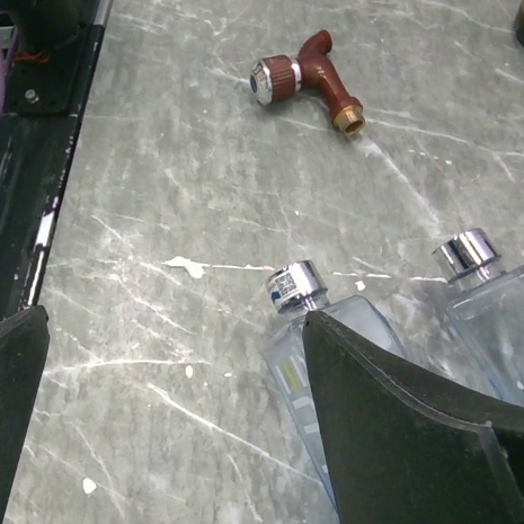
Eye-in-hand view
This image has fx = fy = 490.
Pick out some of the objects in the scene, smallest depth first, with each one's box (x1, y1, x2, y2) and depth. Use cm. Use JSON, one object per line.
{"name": "clear bottle", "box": [264, 260, 405, 505], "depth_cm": 29.5}
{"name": "brown faucet", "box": [250, 30, 365, 136], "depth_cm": 40.7}

